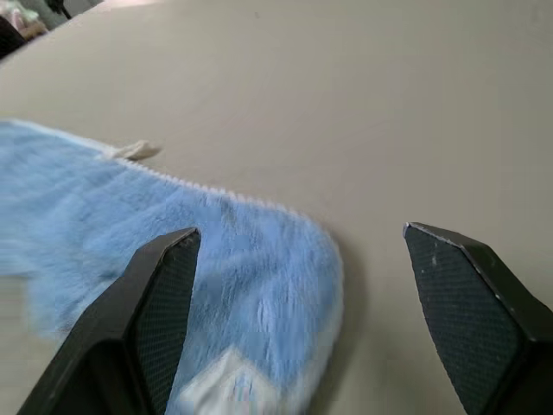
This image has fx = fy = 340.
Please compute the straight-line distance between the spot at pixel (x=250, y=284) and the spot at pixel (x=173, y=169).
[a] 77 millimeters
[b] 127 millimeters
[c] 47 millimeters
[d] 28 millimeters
b
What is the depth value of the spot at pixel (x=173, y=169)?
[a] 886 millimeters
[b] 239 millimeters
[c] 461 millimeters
b
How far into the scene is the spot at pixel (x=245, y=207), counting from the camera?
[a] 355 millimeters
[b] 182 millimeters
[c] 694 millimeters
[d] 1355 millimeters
b
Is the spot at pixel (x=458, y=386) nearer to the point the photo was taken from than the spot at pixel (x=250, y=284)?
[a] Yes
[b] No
a
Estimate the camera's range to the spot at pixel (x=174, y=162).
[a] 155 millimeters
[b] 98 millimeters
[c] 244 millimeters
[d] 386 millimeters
c
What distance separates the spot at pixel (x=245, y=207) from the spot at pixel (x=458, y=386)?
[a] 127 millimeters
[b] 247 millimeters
a
